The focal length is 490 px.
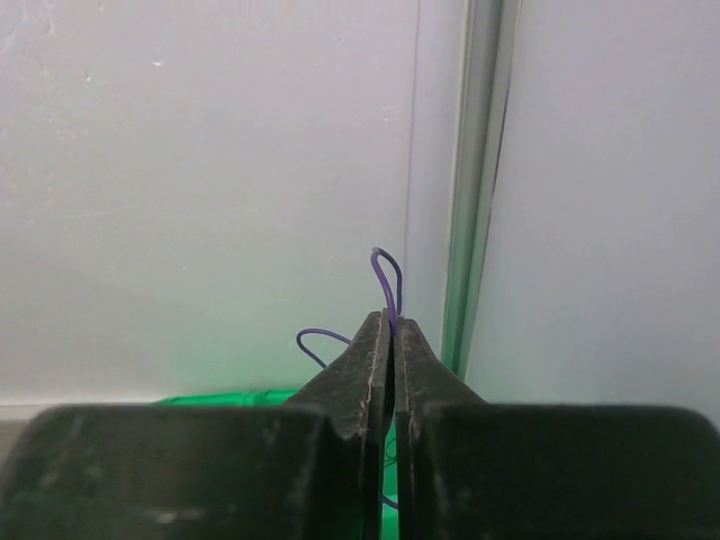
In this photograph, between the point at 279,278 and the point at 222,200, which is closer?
the point at 222,200

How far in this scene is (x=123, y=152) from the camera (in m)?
0.435

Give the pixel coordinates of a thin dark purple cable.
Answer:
(385, 276)

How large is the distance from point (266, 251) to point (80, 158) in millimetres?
179

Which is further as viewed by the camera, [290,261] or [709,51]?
[290,261]

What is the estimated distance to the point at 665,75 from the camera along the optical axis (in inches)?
6.94

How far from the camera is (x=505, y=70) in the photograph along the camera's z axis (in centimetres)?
35.2

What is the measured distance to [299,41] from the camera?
0.362 m

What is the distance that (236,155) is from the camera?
0.431m

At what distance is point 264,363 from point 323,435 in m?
0.623

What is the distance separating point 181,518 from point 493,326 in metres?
0.437

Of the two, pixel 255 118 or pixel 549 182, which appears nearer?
pixel 549 182

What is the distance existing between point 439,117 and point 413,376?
1.116ft

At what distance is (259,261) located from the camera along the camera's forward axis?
1.697 ft

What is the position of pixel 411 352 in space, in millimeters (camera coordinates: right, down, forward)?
(12, 19, 110)

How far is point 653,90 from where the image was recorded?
0.184 meters

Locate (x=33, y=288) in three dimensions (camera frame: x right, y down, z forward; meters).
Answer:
(-0.355, 0.020, 0.558)

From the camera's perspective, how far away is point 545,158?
29.6 centimetres
